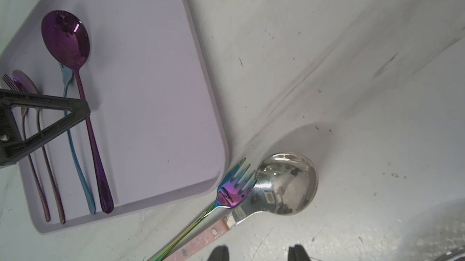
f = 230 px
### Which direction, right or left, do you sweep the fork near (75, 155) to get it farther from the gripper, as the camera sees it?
left

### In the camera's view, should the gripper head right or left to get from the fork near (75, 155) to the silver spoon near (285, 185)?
right

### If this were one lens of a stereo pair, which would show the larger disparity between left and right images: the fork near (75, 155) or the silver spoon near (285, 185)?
the silver spoon

